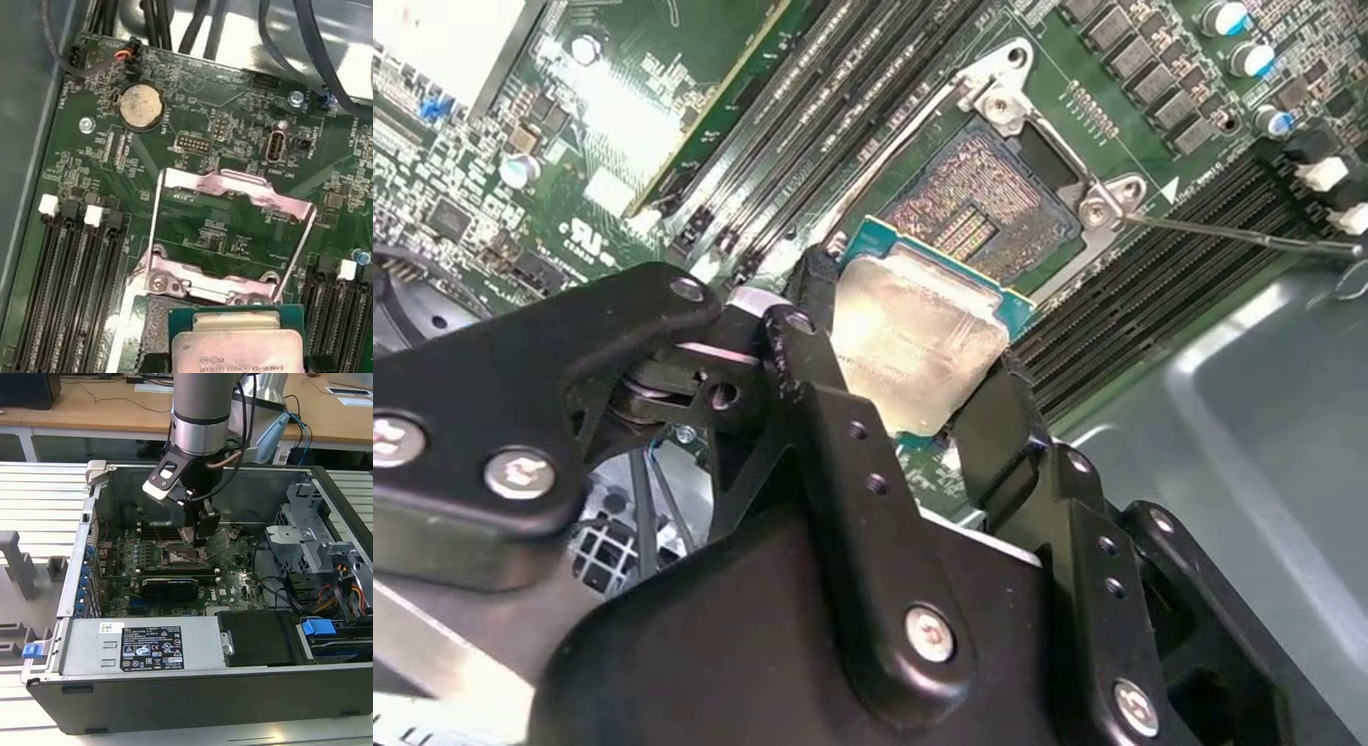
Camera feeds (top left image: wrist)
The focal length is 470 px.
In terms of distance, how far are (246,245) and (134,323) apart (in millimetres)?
64

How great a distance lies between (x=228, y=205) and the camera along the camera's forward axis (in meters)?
0.221

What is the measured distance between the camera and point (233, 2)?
0.785 ft

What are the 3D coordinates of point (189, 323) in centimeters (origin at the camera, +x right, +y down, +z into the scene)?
(0.1, 4.5, 15.4)

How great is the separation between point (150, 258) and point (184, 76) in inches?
3.46

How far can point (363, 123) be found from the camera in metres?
0.220

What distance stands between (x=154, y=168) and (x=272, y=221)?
0.202 feet

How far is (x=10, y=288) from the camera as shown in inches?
8.85

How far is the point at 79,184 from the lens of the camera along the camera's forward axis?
0.225 metres

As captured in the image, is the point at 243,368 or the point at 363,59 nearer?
the point at 243,368

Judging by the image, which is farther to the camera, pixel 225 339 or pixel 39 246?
pixel 39 246

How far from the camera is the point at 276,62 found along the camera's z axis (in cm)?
23.6

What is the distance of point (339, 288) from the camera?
0.212 m

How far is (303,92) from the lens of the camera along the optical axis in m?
0.222

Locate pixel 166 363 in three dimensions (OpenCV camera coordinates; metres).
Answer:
(-0.006, 0.055, 0.145)

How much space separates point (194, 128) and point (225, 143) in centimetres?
1.7

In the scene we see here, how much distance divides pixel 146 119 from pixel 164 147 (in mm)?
16

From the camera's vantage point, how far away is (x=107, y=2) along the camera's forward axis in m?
0.242

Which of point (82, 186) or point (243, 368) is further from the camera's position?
point (82, 186)

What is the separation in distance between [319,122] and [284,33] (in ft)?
0.171

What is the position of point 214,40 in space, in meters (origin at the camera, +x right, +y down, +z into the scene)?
(0.014, -0.075, 0.239)
